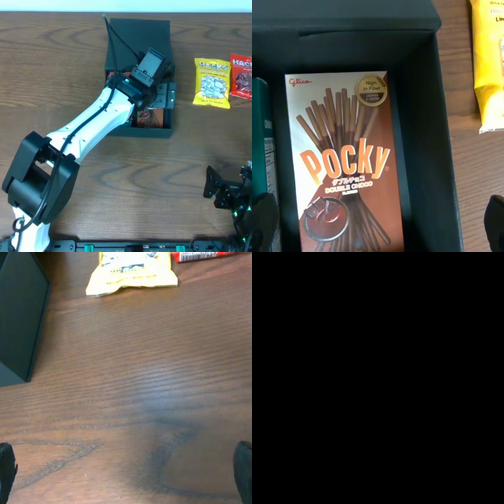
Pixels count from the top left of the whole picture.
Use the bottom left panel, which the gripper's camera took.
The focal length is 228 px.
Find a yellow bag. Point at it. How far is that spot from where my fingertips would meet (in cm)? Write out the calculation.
Where the fingertips would meet: at (119, 460), depth ~ 9.5 cm
Yellow bag: at (132, 270), depth ~ 27.3 cm
Forward = object depth - fingertip depth = 27.3 - 9.5 = 17.8 cm
Right of the fingertips ~ 1.5 cm
Down from the fingertips ~ -16.4 cm
Total distance = sqrt(forward**2 + right**2 + down**2) = sqrt(17.8**2 + 1.5**2 + (-16.4)**2) = 24.2 cm
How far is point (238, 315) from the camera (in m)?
0.231
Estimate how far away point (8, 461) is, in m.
0.091
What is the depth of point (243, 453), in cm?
8.8
